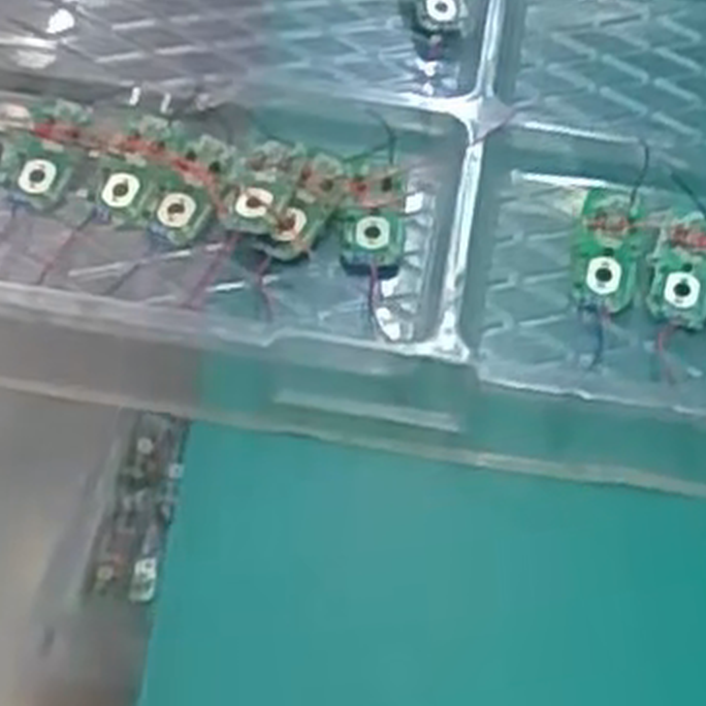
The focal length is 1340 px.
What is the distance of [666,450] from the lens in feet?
1.14

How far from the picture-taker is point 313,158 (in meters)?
0.40

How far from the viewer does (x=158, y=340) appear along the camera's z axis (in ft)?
1.18

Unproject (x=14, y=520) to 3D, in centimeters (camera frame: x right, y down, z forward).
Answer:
(-28.5, 14.1, 116.9)

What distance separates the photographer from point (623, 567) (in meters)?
0.34

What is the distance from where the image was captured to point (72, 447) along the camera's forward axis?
1.15 m

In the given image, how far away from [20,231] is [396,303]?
0.11 meters

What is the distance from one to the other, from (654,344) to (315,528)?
0.354ft

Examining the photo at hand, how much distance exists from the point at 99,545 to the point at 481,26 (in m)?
0.60

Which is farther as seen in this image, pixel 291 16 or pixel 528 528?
pixel 291 16

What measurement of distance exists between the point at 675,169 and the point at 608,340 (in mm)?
66

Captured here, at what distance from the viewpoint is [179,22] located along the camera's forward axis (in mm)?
446

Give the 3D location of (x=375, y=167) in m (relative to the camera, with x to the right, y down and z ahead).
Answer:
(0.007, -0.055, 0.396)

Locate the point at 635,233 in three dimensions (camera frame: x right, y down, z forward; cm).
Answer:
(8.3, -3.5, 38.8)

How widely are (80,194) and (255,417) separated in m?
0.09

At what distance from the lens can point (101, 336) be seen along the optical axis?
14.22 inches

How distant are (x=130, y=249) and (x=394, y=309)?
7.7cm

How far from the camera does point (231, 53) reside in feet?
1.42

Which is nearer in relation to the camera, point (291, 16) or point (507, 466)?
point (507, 466)

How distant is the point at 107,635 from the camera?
0.94 meters
